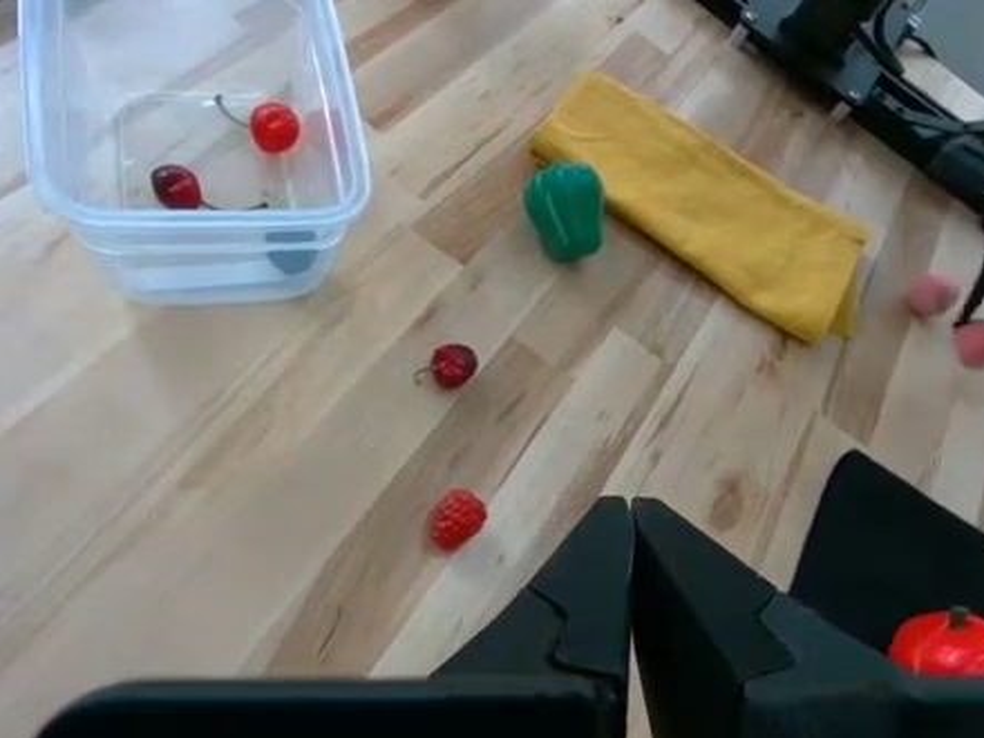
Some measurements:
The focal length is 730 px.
How far apart are the fingertips and the strawberry toy at (x=459, y=515) in inches? Return JSON. -> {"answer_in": 9}
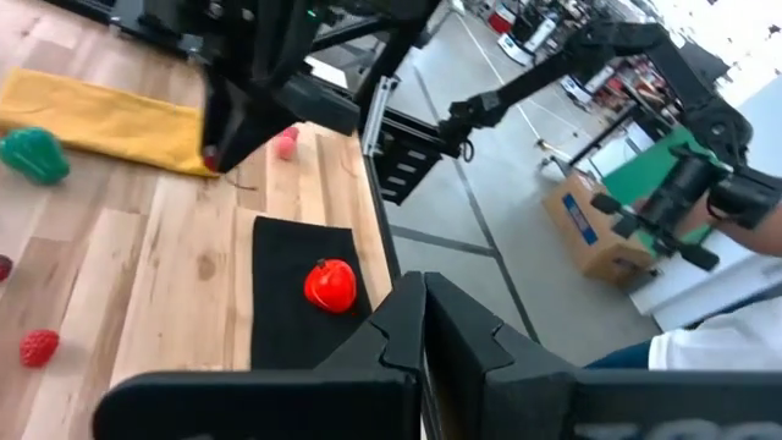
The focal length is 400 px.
How far apart are the fingertips and the strawberry toy at (x=39, y=344) in inches? Return JSON. -> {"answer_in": 14}
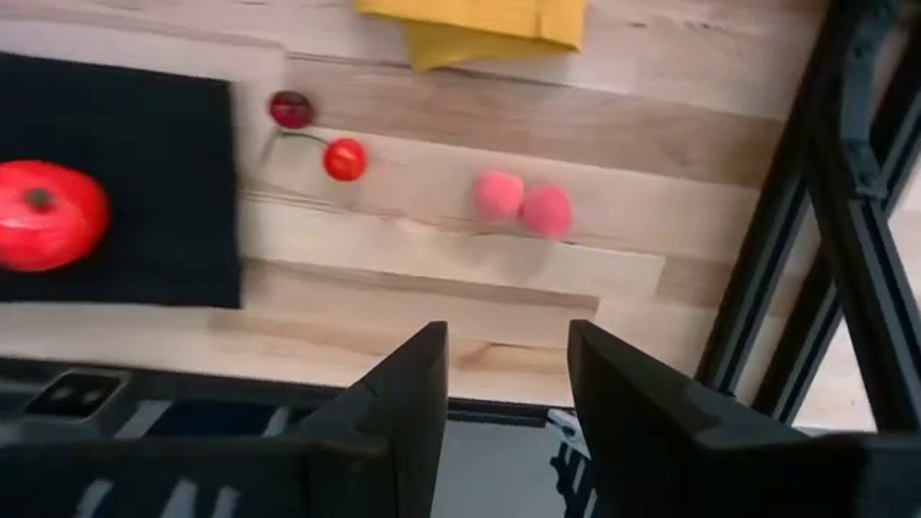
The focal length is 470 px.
How far apart are the fingertips and the cherry at (x=292, y=112) in inches? Return JSON. -> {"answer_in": 8}
